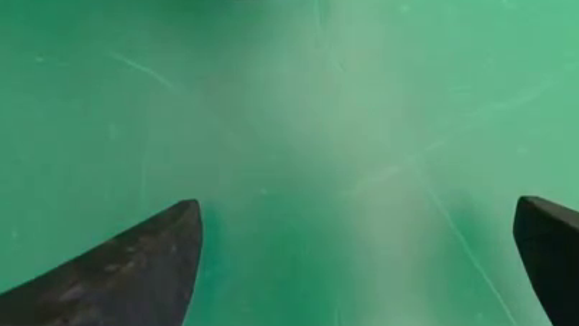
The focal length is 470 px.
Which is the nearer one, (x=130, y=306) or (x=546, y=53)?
(x=130, y=306)

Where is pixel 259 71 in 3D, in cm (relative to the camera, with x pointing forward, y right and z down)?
(12.7, -0.8, -2.5)

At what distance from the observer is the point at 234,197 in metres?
0.124

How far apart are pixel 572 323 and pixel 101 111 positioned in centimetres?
11.9

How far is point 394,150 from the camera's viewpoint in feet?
0.411

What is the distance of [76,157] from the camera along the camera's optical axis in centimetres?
12.5

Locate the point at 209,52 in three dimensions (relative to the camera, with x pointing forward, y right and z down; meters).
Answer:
(0.128, -0.022, -0.030)

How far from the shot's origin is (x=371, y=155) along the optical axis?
4.92 inches

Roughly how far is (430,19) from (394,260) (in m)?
0.068

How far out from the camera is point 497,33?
12.9 centimetres

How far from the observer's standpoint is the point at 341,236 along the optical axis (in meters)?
0.123

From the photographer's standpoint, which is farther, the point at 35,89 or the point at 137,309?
the point at 35,89

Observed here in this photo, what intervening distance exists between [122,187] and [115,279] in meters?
0.056

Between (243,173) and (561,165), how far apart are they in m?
0.087

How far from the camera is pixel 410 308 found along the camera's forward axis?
12.1 centimetres

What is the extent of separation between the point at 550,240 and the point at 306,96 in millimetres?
68

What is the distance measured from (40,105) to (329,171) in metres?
0.079

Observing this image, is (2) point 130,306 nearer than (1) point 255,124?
Yes

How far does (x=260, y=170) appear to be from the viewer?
12.4 centimetres

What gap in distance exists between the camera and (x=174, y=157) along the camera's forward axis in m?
0.125

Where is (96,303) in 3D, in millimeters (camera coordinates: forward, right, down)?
(67, -27, 20)
